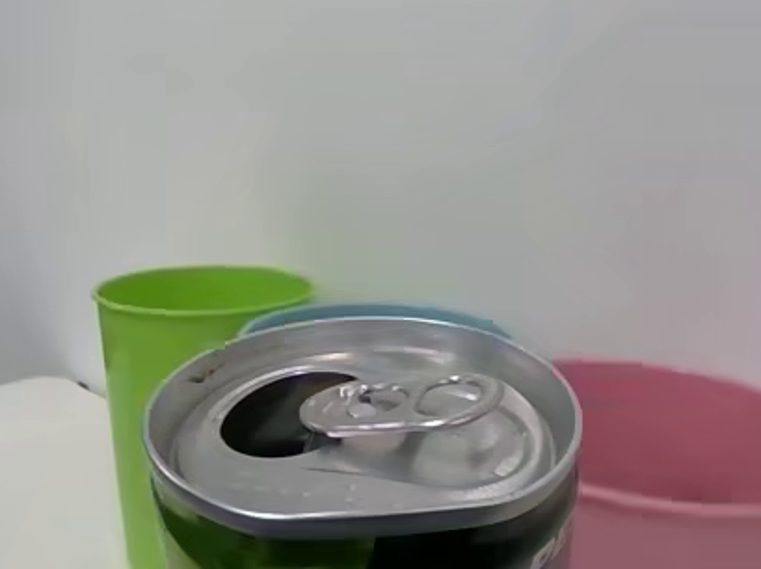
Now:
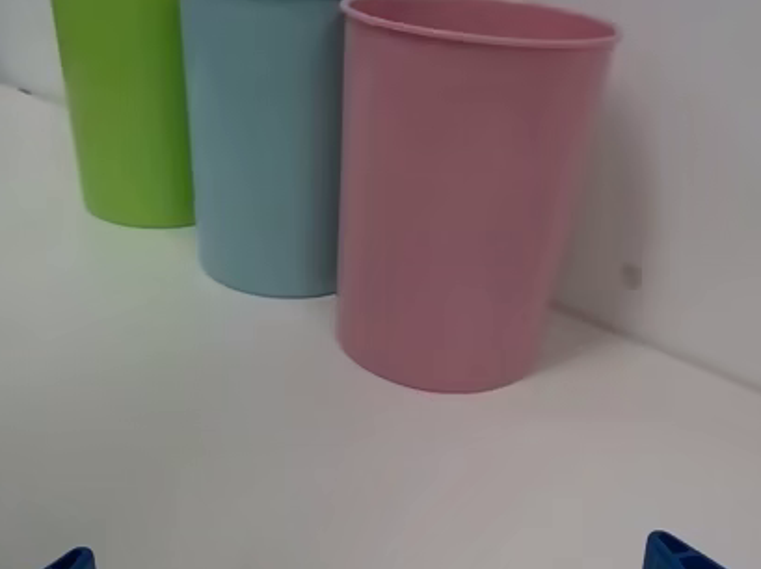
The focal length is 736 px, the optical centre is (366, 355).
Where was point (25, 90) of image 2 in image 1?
[85, 386]
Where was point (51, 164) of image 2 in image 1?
[98, 493]
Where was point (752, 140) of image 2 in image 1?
out of view
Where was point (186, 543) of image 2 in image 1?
out of view
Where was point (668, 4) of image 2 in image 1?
out of view
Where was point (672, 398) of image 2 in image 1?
out of view
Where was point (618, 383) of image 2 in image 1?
out of view
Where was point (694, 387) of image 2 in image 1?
out of view
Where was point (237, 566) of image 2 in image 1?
out of view
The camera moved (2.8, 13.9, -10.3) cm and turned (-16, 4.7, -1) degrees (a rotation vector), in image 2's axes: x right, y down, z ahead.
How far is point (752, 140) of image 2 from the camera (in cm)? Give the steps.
Same point in image 1: out of view, so can't triangulate
Estimated depth ≈ 46.0 cm
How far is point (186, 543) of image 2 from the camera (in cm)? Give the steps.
Same point in image 1: out of view, so can't triangulate
Estimated depth ≈ 36.0 cm
